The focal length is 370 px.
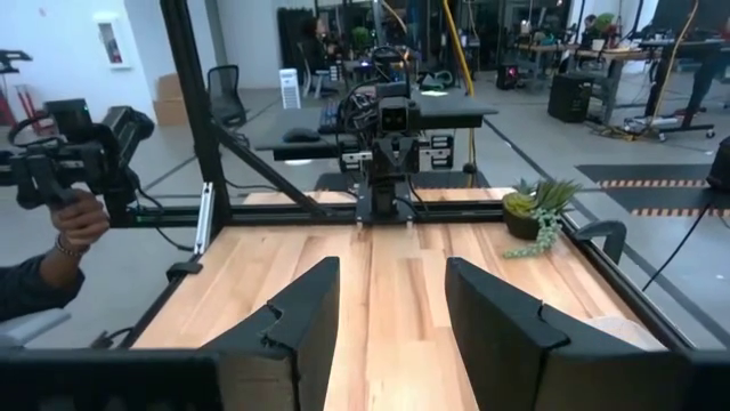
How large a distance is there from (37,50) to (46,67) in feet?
0.597

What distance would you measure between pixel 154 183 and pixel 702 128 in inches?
229.65

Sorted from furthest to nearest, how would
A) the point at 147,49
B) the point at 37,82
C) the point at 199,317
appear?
the point at 147,49, the point at 37,82, the point at 199,317

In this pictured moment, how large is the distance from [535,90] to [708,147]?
2.749 m

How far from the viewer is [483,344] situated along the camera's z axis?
0.082 m

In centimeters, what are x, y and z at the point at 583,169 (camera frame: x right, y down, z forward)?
(201.2, -35.2, 337.9)

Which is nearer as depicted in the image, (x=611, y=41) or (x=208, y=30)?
(x=611, y=41)

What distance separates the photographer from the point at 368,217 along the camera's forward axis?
79.4 centimetres

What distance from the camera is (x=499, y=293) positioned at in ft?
0.263

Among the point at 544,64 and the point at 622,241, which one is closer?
the point at 622,241

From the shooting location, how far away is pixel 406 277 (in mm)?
637

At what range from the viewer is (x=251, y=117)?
4931 millimetres

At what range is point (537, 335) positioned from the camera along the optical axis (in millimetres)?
63

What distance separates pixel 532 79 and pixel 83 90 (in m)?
6.273

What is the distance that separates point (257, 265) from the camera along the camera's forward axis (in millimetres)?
686

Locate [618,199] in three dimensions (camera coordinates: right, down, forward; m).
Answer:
(1.942, -0.066, 2.804)

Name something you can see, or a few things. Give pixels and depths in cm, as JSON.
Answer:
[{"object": "controller", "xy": [63, 188], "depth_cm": 62.7}]

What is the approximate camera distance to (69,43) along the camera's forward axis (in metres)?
4.326
